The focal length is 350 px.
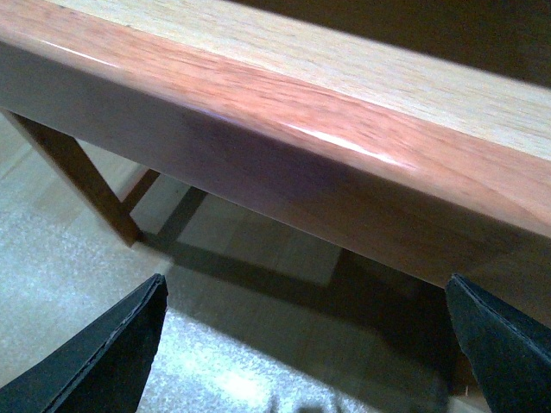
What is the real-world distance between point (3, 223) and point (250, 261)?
61.5 cm

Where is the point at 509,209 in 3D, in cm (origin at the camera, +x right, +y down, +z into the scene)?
(5.4, 0.1, 7.8)

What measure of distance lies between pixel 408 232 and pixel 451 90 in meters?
0.068

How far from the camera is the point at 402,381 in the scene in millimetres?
656

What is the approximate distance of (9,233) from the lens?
81.7 centimetres

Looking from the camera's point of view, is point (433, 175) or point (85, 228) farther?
point (85, 228)

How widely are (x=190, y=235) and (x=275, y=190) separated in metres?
0.742

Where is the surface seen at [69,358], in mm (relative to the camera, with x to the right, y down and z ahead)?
(-41, 30, 67)

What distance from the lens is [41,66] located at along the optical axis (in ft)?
0.358

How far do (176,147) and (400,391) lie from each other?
0.705m

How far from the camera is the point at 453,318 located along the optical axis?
0.097 meters

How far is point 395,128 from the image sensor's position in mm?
88

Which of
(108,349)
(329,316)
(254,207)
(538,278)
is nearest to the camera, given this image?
(108,349)

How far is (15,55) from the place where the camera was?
11.1 cm

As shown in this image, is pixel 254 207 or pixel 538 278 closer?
pixel 538 278

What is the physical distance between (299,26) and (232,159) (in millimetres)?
79

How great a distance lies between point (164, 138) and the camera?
112mm

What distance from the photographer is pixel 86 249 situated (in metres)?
0.797

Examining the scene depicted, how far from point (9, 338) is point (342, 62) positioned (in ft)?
2.828

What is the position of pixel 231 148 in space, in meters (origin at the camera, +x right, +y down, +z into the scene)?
(-0.013, -0.017, 0.101)

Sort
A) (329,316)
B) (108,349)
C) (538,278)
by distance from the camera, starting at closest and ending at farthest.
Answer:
(108,349)
(538,278)
(329,316)

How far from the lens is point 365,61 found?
138 millimetres
